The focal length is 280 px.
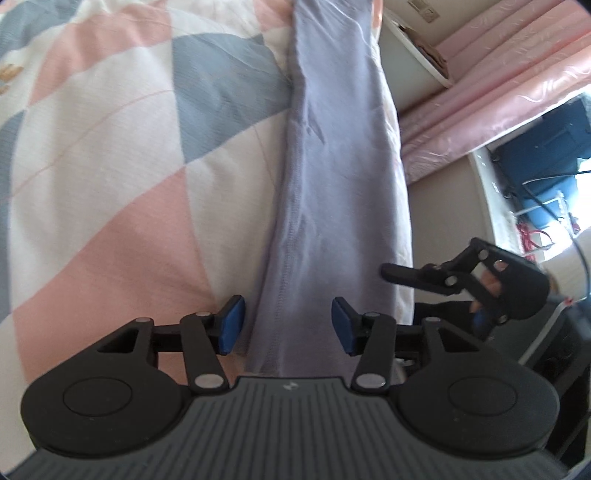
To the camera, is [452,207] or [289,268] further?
[452,207]

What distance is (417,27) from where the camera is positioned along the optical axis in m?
1.018

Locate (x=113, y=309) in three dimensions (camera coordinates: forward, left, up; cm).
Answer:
(11.8, 9.1, -3.8)

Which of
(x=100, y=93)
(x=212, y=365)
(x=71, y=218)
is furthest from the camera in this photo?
(x=100, y=93)

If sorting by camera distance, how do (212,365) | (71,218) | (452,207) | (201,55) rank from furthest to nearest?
1. (452,207)
2. (201,55)
3. (71,218)
4. (212,365)

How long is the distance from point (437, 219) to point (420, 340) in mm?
1086

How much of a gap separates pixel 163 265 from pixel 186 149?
0.078m

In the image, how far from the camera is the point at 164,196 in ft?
0.495

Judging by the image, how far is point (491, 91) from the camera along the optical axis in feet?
2.310

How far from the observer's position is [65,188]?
12.1cm

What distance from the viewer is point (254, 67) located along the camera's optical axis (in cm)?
23.7

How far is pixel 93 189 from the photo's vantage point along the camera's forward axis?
13.0 cm

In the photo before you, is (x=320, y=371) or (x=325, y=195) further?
(x=325, y=195)

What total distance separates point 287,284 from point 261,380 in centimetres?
10.6

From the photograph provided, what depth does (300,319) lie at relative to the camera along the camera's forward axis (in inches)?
6.33

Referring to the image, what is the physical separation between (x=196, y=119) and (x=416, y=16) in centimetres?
148.0

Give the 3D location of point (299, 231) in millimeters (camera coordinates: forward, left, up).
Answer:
(184, -6, 3)

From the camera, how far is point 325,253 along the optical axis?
19.0 cm

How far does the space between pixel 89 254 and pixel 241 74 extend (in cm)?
20.0

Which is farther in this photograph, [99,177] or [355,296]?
[355,296]

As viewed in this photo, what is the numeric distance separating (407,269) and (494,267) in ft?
0.222

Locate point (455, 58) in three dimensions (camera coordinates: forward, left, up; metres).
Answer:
(0.964, -0.803, 0.870)

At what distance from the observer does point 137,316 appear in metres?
0.124
